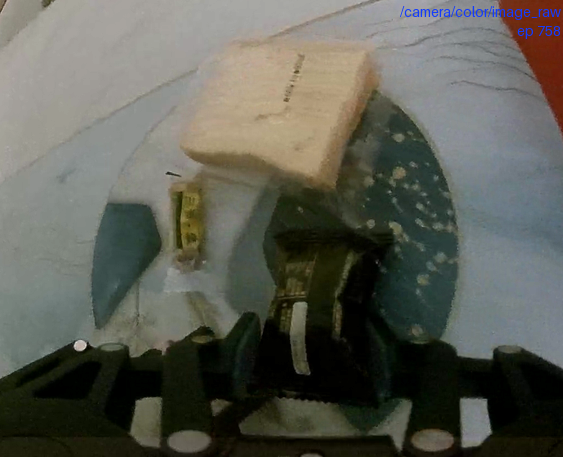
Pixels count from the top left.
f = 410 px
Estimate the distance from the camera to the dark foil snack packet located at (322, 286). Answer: 0.142 m
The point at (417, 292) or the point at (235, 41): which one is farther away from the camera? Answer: the point at (235, 41)
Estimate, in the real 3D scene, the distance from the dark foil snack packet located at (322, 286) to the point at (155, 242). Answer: 0.155 m
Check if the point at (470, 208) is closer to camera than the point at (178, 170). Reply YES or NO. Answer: YES
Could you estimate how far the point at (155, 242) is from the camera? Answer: 0.264 m
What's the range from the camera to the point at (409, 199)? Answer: 0.200 m
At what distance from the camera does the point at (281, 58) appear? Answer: 0.223 m
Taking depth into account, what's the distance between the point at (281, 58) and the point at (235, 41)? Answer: 0.083 m
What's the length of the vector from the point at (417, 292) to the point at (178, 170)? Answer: 0.172 m
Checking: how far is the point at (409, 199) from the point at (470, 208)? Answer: 0.031 m
